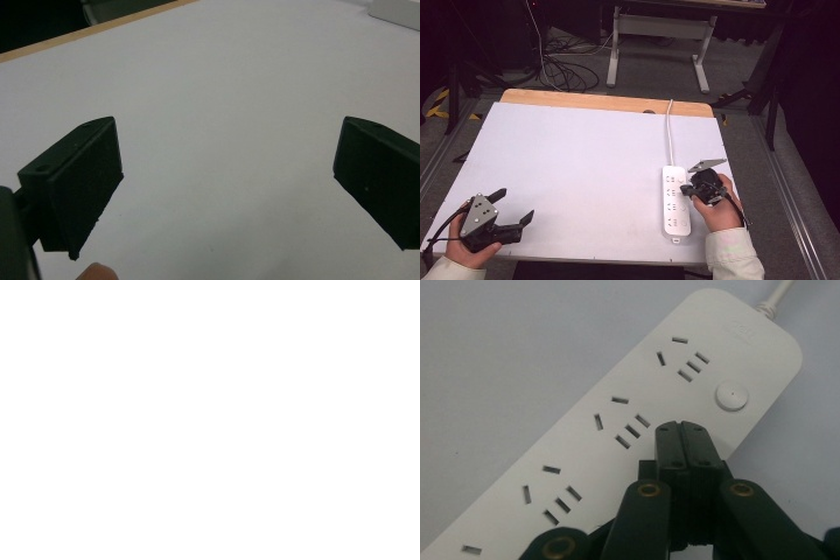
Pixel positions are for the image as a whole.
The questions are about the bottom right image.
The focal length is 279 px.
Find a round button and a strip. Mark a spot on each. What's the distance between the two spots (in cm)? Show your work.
Round button: pixel (731, 395), depth ≈ 12.4 cm
Strip: pixel (589, 447), depth ≈ 12.0 cm
Gap in the image plane ≈ 6.6 cm
Depth gap = 12.4 - 12.0 = 0.4 cm
Distance = √(gap in the image plane² + depth gap²) = √(6.6² + 0.4²) = 6.6 cm
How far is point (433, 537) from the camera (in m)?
0.138
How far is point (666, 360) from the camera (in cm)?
13.2
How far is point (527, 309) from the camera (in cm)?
17.7
